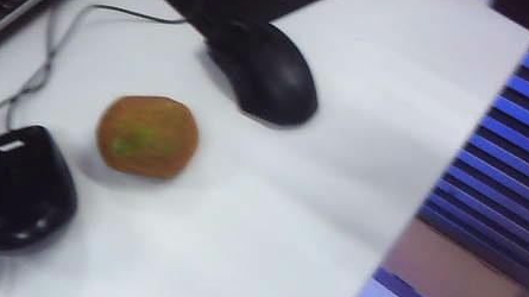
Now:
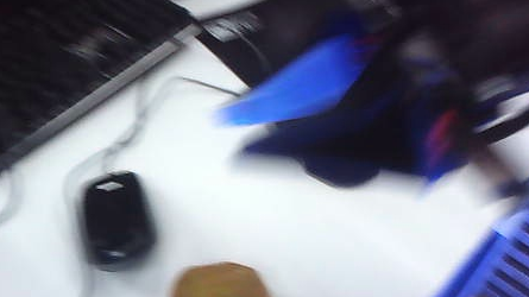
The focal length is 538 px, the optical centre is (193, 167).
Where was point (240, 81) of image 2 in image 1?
[169, 6]
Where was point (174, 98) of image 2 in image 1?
[91, 30]
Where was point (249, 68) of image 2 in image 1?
out of view
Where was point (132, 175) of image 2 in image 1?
[41, 129]
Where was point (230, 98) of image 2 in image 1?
[157, 25]
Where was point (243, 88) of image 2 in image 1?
[172, 14]
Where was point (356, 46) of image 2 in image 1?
moved
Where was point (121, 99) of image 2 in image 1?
[26, 34]
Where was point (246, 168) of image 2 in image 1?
hidden
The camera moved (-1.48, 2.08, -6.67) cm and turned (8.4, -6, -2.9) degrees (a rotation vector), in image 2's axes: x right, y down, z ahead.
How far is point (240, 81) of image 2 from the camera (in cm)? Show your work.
In image 1: (169, 6)
Lens distortion: small
Without the rotation = (169, 6) rotated by (-8.4, 6, 2.9) degrees = (231, 89)
Shift in x = 231 − 240 = -9 px, too small to triangulate
Depth by eye ≈ 58.9 cm
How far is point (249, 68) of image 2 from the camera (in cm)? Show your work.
In image 1: out of view, so can't triangulate
Depth by eye ≈ 60.5 cm
